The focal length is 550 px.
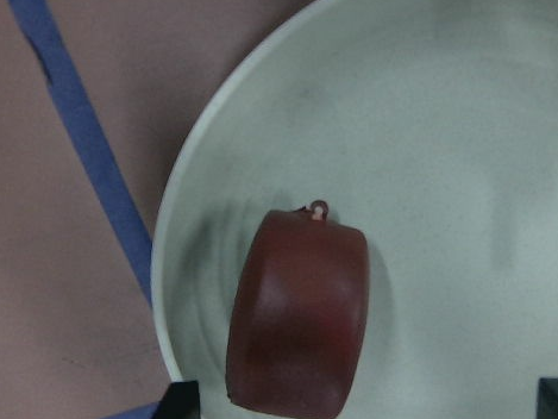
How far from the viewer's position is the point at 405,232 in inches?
7.11

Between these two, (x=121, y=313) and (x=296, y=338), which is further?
(x=121, y=313)

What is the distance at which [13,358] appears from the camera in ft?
0.666

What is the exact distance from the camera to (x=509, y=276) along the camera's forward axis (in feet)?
0.610

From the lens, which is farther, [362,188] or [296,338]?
[362,188]

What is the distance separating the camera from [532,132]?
0.551ft

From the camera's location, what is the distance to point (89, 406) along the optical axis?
0.210 meters

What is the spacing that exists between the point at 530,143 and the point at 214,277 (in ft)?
0.360

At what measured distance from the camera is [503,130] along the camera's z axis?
16.8 centimetres

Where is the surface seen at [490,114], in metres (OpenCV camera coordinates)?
(0.066, -0.030, 0.166)

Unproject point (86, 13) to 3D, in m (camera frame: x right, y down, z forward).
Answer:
(-0.055, -0.056, 0.161)

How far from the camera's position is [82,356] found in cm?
20.2

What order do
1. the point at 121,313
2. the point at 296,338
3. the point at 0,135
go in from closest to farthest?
the point at 296,338
the point at 0,135
the point at 121,313

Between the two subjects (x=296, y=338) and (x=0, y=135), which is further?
(x=0, y=135)

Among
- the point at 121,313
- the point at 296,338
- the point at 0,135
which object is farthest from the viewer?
the point at 121,313

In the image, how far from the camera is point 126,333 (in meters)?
0.199

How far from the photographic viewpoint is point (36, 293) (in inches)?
7.62

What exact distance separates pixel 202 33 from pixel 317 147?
0.156 feet

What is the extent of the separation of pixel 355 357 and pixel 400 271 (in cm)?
4.0

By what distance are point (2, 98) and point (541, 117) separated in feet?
0.540

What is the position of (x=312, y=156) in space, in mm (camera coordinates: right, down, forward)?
(10, -17, 172)

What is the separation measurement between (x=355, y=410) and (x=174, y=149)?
0.378ft

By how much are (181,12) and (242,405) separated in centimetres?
11.4
